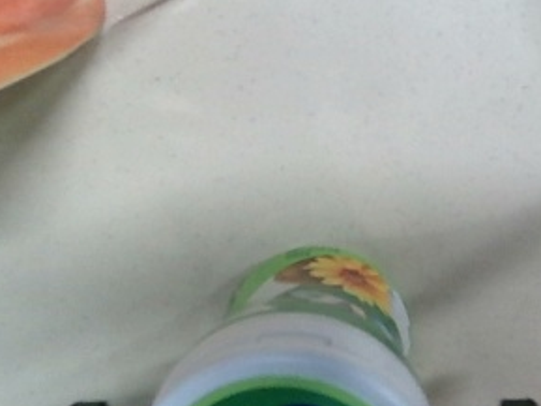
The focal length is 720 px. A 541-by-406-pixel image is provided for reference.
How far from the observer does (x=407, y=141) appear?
0.19 m

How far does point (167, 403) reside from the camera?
125mm

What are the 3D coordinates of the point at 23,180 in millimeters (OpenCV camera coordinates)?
(-68, -7, 210)

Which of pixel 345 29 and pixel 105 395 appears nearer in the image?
pixel 345 29

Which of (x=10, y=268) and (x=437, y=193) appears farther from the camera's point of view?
(x=10, y=268)

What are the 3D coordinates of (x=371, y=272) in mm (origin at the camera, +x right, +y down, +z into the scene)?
(27, 18, 193)

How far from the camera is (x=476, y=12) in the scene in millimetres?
185

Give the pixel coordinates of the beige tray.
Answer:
(367, 53)

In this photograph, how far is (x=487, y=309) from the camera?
19.8cm

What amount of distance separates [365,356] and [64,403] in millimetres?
128

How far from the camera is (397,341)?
0.531ft

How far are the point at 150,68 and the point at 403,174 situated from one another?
0.245 feet

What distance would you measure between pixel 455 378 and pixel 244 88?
0.10 meters

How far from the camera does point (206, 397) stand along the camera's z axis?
122 mm

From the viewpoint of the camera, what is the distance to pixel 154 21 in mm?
197

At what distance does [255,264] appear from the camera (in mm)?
205

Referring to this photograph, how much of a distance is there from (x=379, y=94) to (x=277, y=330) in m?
0.09
